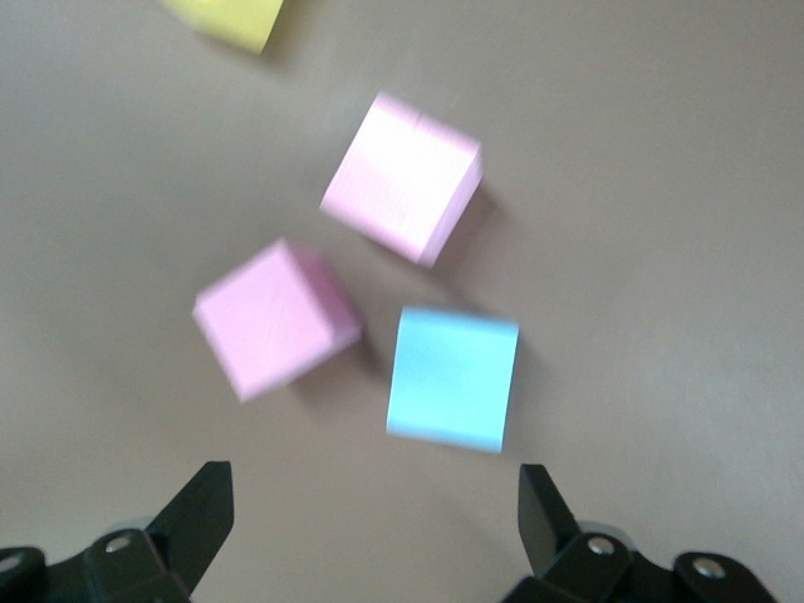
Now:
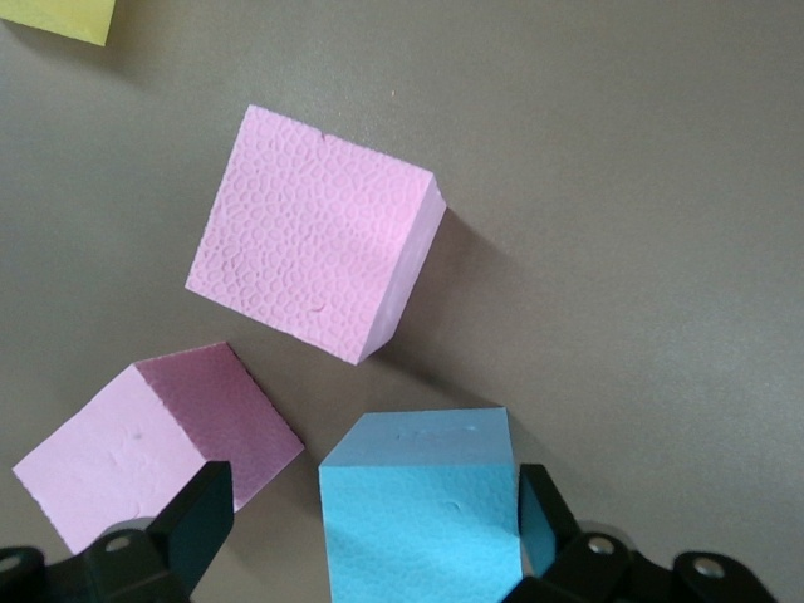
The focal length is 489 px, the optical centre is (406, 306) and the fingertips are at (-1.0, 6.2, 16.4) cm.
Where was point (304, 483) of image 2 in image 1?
[363, 355]
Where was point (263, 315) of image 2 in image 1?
[368, 220]
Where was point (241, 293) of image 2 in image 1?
[357, 205]
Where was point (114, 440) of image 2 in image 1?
[263, 290]
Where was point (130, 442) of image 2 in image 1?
[272, 294]
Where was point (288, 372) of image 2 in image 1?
[361, 277]
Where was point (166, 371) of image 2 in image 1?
[297, 251]
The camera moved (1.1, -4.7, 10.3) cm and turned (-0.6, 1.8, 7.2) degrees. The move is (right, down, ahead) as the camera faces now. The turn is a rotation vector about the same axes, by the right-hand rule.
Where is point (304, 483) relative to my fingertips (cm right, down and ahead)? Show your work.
Match in image 1: (363, 355)
Lens distortion: small
With the camera's turn undone = (363, 355) rotated by (0.6, -1.8, -7.2) degrees = (354, 356)
Shift in y = 356 - 483 = -127 px
Pixels from centre = 356 - 306 = 50 px
Depth = (focal length × move down - pixels from centre × move ahead) / shift = (489 × (-4.7) - 50 × 10.3) / (-127) = (-2298.3 - 515) / (-127) = -2813.3 / (-127) = 22.2 cm
Right of the camera = (x - centre x) × depth / focal length = (304 - 406) × 22.2 / 489 = -4.6 cm
Down from the camera = (y - centre y) × depth / focal length = (483 - 306) × 22.2 / 489 = 8.0 cm
From the fingertips = (right, down, depth) - fingertips = (-4.6, 8.0, 22.2) - (-1.0, 6.2, 16.4) = (-3.6, 1.8, 5.8) cm
If I closed now, would that point be between the fingertips? no
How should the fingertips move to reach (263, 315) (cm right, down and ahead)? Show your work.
Match in image 1: (368, 220)
Lens distortion: small
With the camera's turn undone = (368, 220) rotated by (0.6, -1.8, -7.2) degrees = (342, 221)
Shift in y = 221 - 315 = -94 px
Pixels from centre = 221 - 306 = -85 px
Depth = (focal length × move down - pixels from centre × move ahead) / shift = (489 × (-4.7) - (-85) × 10.3) / (-94) = (-2298.3 - (-875.5)) / (-94) = -1422.8 / (-94) = 15.1 cm
Right of the camera = (x - centre x) × depth / focal length = (263 - 406) × 15.1 / 489 = -4.4 cm
Down from the camera = (y - centre y) × depth / focal length = (315 - 306) × 15.1 / 489 = 0.3 cm
From the fingertips = (right, down, depth) - fingertips = (-4.4, 0.3, 15.1) - (-1.0, 6.2, 16.4) = (-3.4, -5.9, -1.3) cm
If I closed now, would that point be between the fingertips? no
